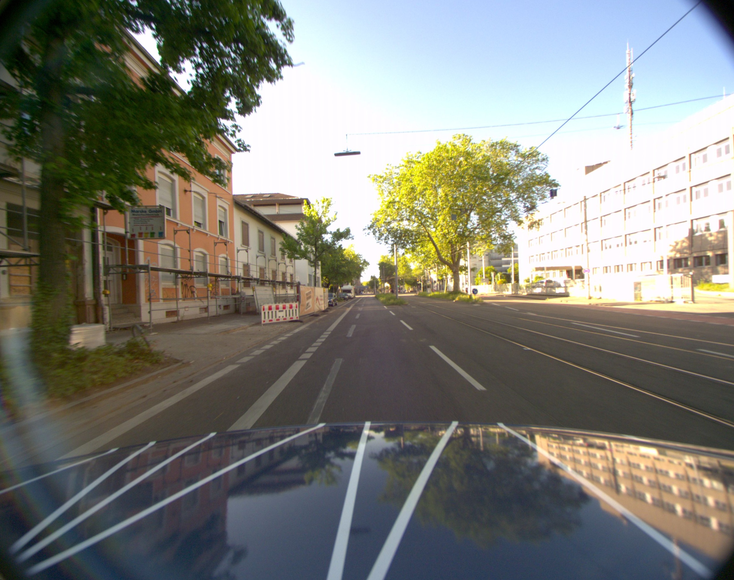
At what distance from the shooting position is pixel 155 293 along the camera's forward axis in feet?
37.3

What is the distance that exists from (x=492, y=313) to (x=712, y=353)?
1004 cm

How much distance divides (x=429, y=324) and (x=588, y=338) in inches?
220

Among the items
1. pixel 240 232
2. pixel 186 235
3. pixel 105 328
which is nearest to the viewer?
pixel 105 328

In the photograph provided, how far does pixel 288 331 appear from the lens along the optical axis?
38.1 feet

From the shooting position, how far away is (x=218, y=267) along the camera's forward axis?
52.5 ft

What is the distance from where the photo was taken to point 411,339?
853cm

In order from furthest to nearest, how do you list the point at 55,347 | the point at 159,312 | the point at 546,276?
the point at 546,276 → the point at 159,312 → the point at 55,347

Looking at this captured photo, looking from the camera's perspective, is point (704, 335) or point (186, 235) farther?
point (186, 235)

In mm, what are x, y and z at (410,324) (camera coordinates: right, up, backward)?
(1958, -1473, -12014)

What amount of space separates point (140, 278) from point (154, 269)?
836 mm

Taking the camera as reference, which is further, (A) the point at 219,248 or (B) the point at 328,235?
(B) the point at 328,235

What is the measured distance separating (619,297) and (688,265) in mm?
29307

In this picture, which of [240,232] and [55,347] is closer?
[55,347]

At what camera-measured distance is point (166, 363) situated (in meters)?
6.11

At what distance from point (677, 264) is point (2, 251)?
226 feet

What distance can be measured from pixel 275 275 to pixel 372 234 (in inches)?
729

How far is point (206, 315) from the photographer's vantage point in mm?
14678

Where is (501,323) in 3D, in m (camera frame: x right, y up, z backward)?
(5.93, -1.35, -11.51)

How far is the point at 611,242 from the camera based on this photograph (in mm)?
50479

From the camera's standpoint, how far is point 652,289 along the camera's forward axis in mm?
19025

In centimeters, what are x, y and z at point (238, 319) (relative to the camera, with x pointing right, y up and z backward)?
(-737, -153, -1459)

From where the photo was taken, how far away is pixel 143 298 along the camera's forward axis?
10817 millimetres
